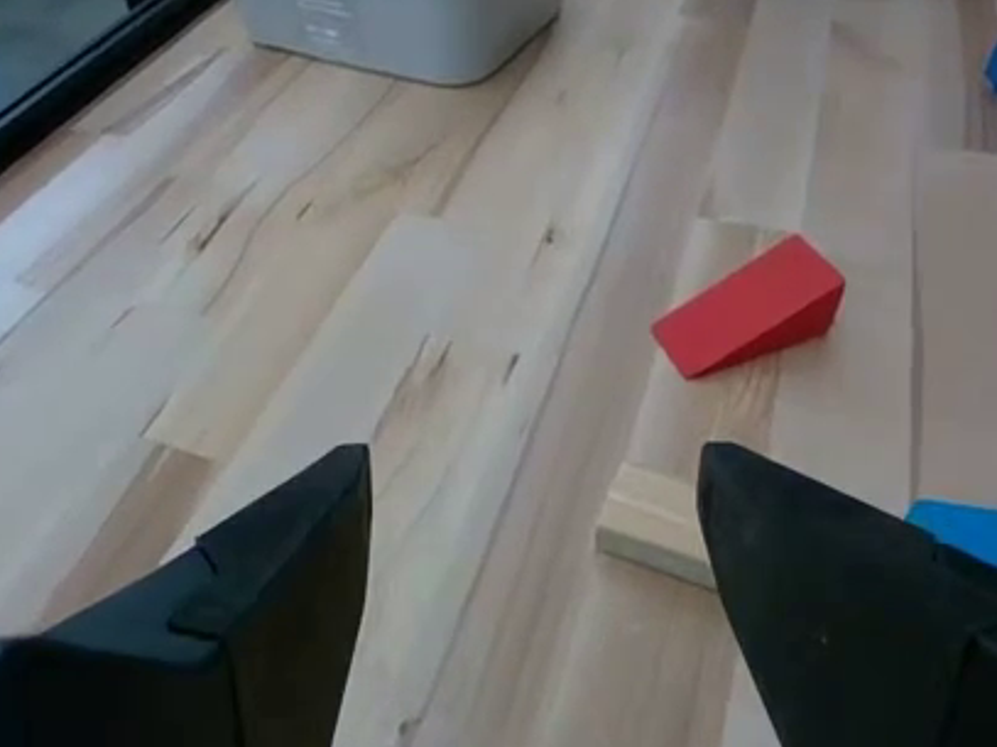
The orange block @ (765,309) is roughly 3.3 cm across.
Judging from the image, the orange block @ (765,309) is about 6.6 cm long.
